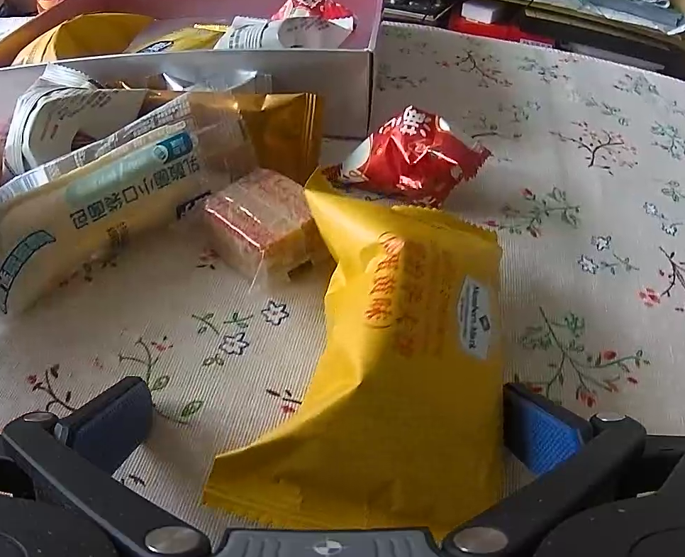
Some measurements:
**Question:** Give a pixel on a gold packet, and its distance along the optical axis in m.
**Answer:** (279, 124), 0.212 metres

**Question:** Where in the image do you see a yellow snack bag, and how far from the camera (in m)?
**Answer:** (399, 360), 0.107 metres

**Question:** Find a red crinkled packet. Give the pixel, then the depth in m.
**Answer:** (412, 155), 0.197 metres

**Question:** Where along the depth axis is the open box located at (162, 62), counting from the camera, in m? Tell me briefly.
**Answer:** Approximately 0.225 metres.

